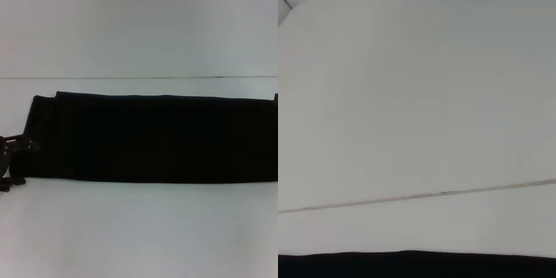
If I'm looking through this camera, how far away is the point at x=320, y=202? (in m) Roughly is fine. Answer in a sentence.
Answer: Relative to the camera, the point at x=320, y=202 sits at a depth of 0.55 metres.
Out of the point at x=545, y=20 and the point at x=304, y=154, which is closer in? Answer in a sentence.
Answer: Of the point at x=545, y=20 and the point at x=304, y=154, nearest the camera position is the point at x=545, y=20.
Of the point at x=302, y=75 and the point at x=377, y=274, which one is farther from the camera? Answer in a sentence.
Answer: Of the pair the point at x=377, y=274 and the point at x=302, y=75, the one farther out is the point at x=302, y=75.
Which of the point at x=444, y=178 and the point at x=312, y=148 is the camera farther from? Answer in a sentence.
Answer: Between the point at x=444, y=178 and the point at x=312, y=148, the greater distance from the camera belongs to the point at x=312, y=148.
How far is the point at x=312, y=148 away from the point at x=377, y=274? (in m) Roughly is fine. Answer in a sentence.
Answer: The 3D distance between the point at x=312, y=148 and the point at x=377, y=274 comes to 0.26 metres.
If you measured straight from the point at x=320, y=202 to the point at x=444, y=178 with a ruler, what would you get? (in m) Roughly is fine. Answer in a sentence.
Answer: Between the point at x=320, y=202 and the point at x=444, y=178, the distance is 0.15 metres.
